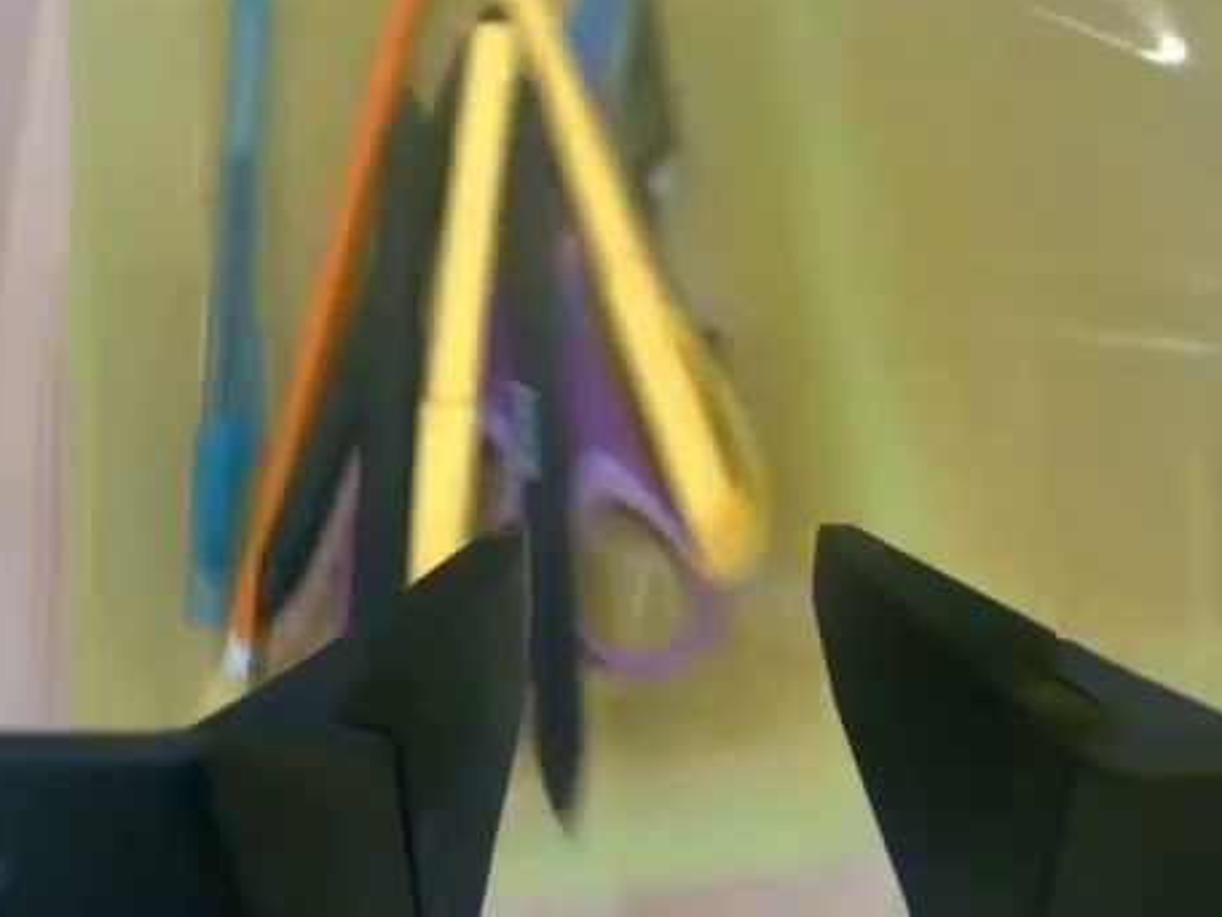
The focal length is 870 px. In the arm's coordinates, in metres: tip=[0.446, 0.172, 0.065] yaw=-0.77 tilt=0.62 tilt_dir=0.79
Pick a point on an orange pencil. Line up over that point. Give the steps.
Orange pencil: at (330, 298)
Going straight down, the gripper lands at: (632, 611)
Offset right in the image ≈ -0.061 m
Offset up in the image ≈ 0.061 m
Image right, in the arm's axes = (cos(yaw), sin(yaw)) = (cos(-0.77), sin(-0.77)) = (0.718, -0.696)
Image up, in the arm's axes = (-sin(yaw), cos(yaw)) = (0.696, 0.718)
Move = offset right * image right + offset up * image up = -0.061 * (0.718, -0.696) + 0.061 * (0.696, 0.718) = (-0.001, 0.086) m
Target = tip + move = (0.446, 0.172) + (-0.001, 0.086) = (0.445, 0.258) m
Length of the move = sqrt((-0.001)^2 + 0.086^2) = 0.086 m
Lined up before moving (within 0.02 m)? 0.086 >= 0.02, so no
